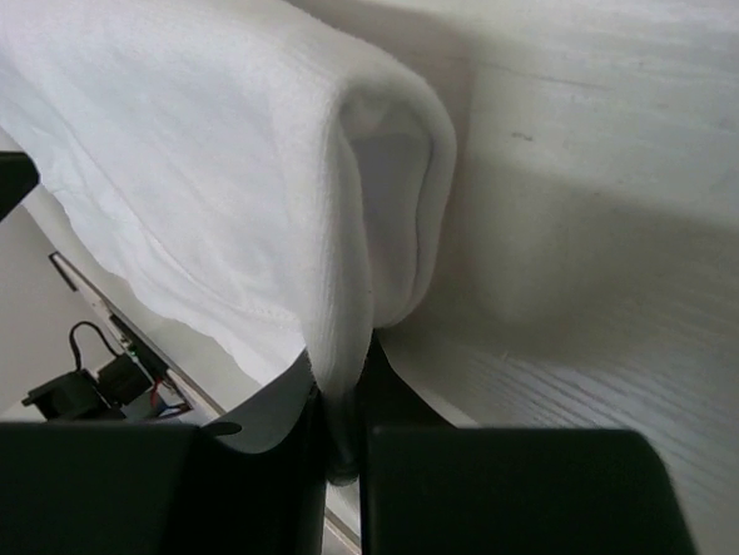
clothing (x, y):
(219, 160)
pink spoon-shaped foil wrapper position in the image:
No pink spoon-shaped foil wrapper in view
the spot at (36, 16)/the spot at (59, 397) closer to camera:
The spot at (36, 16)
